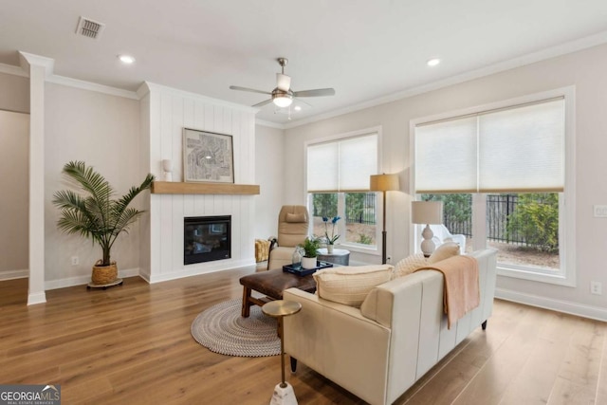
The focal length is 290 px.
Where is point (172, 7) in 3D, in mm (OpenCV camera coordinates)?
(-1136, -1689, 2545)

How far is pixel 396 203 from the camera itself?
15.4 feet

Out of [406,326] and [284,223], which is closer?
[406,326]

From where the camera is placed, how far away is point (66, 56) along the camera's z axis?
11.3ft

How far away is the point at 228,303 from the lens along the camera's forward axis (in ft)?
11.3

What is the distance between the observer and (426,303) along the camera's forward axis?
1757 millimetres

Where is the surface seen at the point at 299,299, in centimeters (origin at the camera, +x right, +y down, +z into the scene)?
(-3, 65, 197)

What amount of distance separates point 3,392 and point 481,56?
16.9ft

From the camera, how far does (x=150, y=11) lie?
103 inches

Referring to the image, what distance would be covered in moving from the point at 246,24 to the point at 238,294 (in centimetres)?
307

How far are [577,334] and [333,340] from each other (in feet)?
8.22

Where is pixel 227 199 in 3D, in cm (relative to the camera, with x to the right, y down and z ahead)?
(-134, -5, 515)

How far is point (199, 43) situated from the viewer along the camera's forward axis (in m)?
3.15

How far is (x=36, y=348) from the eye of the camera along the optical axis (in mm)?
2438

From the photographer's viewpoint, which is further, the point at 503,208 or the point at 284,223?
the point at 284,223

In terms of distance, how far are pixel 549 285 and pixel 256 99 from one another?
15.7ft

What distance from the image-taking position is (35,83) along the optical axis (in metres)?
3.46

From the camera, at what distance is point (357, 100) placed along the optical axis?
4980mm

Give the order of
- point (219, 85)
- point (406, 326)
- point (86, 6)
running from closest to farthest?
point (406, 326)
point (86, 6)
point (219, 85)

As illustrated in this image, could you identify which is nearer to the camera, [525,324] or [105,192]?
[525,324]

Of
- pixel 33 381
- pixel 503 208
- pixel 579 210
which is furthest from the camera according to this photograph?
pixel 503 208

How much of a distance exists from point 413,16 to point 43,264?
4.83 m

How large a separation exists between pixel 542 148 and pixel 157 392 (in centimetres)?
433
